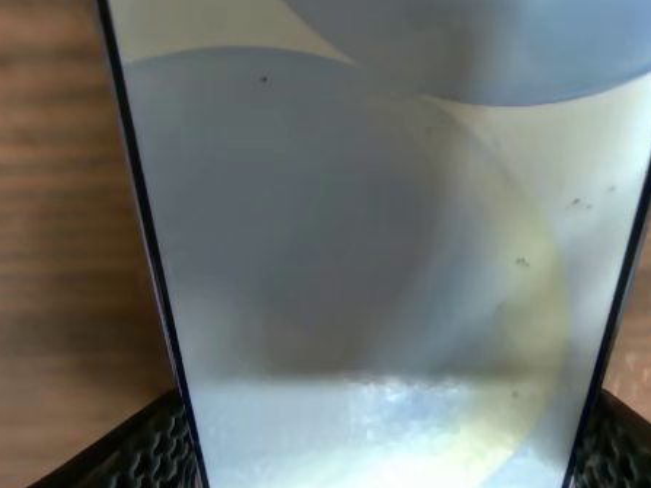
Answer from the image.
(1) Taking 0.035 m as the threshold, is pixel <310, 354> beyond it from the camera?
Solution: yes
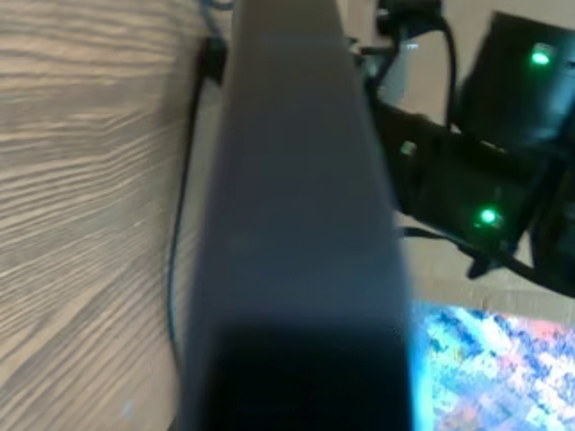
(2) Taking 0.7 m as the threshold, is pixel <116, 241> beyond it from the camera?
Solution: no
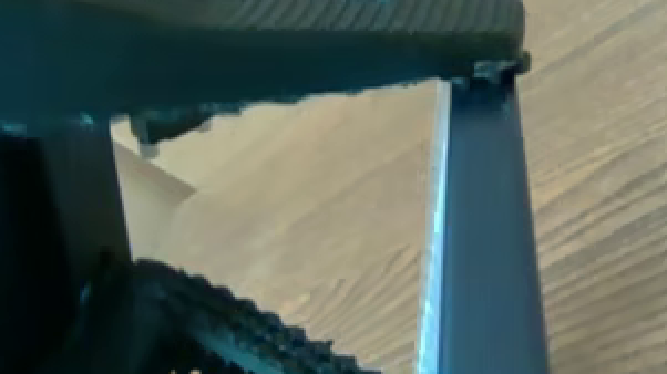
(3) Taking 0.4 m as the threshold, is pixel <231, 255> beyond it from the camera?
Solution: yes
